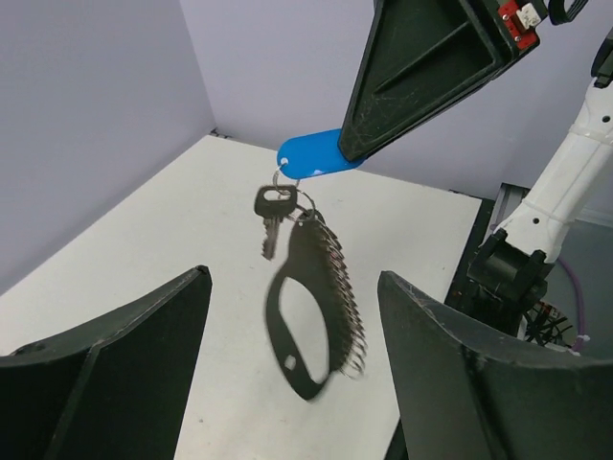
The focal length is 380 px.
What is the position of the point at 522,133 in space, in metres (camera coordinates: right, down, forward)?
(0.378, -0.174, 0.646)

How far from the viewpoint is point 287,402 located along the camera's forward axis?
489mm

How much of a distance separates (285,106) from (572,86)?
1.804 ft

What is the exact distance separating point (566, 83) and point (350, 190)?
1.306ft

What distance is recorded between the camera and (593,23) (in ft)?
1.67

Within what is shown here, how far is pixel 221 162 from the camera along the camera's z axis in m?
0.91

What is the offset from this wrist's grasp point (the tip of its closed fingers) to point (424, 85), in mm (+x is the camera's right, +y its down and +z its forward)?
(62, -87, 27)

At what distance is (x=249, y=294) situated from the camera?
0.62 m

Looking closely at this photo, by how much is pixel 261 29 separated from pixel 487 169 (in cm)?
53.6

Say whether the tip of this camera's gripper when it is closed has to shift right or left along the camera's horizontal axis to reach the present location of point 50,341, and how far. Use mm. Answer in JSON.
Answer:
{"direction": "left", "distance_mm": 50}

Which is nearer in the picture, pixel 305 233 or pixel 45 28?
pixel 305 233

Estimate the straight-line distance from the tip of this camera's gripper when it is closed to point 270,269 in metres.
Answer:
0.51

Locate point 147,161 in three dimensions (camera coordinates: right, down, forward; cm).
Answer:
(-36.9, -17.1, 87.9)

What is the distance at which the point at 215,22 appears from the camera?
2.696 feet

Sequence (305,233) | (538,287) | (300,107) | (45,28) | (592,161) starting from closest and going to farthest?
(305,233), (592,161), (538,287), (45,28), (300,107)

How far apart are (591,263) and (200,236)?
26.54 inches

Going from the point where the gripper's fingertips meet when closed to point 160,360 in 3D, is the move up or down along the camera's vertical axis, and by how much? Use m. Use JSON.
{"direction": "down", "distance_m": 0.017}

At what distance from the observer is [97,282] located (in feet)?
2.21

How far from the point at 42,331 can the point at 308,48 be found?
2.301 ft

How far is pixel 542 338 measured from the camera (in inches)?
20.09

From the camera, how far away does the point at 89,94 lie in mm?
720

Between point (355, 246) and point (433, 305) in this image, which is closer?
point (433, 305)

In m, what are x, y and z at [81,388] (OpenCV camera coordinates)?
(-0.040, 0.028, 0.067)

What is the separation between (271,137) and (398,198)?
15.27 inches

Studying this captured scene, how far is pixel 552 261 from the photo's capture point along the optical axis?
42.6 cm

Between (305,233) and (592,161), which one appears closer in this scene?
(305,233)

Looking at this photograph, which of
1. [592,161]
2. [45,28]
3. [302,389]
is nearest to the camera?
[592,161]
